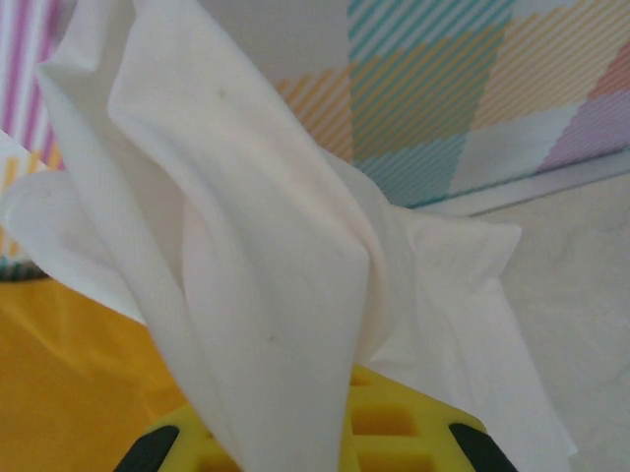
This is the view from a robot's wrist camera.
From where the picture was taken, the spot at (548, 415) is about 26.5 cm away.
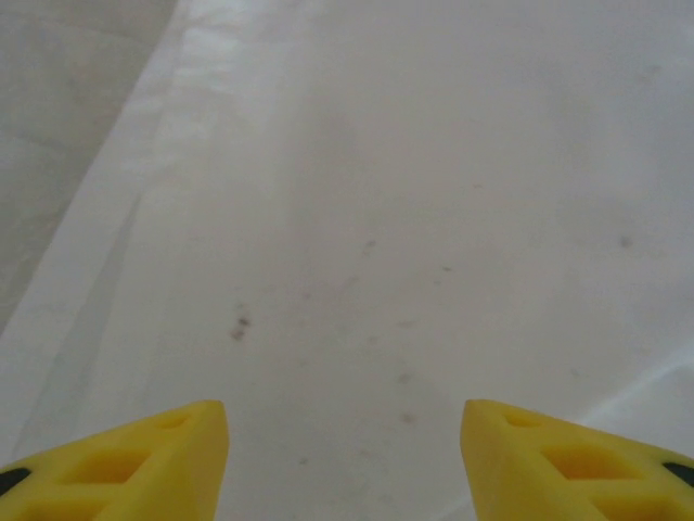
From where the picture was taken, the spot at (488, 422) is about 7.8 cm away.
